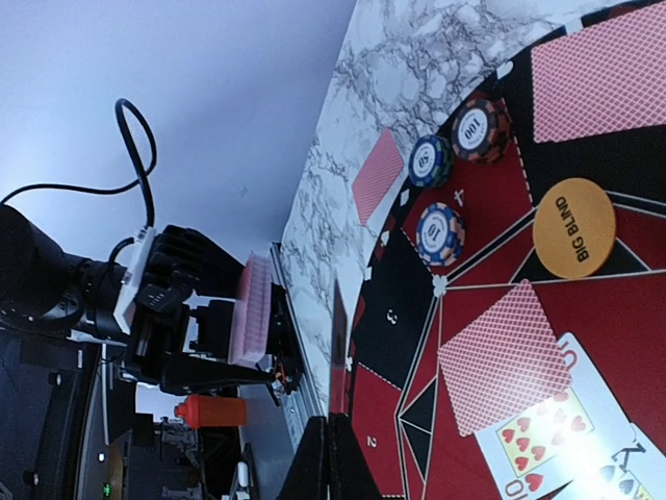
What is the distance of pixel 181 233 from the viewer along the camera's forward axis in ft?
0.550

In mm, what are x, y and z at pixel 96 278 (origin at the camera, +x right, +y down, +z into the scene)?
(-160, 22, 217)

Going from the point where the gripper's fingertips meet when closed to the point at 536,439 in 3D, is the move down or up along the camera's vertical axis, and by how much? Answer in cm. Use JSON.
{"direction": "down", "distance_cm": 4.6}

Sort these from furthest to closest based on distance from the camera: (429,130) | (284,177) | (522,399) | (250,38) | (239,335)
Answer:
(284,177), (250,38), (429,130), (239,335), (522,399)

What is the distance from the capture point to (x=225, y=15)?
466 millimetres

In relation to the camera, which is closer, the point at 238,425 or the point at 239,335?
the point at 239,335

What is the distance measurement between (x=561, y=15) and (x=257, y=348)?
0.875ft

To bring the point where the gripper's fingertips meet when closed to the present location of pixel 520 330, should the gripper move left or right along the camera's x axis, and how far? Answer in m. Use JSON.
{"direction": "right", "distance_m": 0.104}

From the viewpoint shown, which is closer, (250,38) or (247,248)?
(250,38)

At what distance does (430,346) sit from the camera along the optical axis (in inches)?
9.45

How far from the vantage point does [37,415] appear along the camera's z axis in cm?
319.9

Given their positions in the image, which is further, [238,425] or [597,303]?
[238,425]

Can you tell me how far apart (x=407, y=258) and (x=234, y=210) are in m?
0.477

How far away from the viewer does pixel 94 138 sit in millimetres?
526

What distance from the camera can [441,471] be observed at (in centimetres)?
20.1

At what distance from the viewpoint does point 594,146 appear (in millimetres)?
136

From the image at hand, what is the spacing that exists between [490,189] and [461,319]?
0.276ft

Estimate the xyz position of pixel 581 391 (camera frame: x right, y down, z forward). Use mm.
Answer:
(119, 67, 128)

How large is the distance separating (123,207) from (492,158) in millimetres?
641

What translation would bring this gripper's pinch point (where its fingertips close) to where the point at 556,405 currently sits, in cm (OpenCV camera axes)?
(11.2, 2.6, 4.6)

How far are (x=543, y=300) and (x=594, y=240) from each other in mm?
42

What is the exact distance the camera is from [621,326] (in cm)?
11.6

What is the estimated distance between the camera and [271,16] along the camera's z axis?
1.584 feet

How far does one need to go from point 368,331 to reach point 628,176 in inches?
9.89

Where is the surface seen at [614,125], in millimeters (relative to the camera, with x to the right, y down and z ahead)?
(137, -57, 125)

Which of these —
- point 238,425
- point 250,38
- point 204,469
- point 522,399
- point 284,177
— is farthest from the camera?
point 204,469

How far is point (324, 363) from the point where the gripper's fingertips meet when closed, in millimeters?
334
